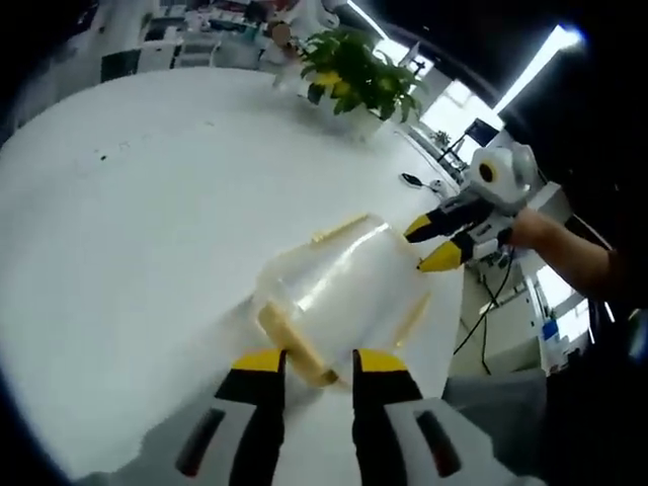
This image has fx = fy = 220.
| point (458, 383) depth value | 23.8 centimetres. |
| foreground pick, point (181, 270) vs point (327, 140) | Point (181, 270). |
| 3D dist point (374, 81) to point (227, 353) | 61.2 centimetres. |
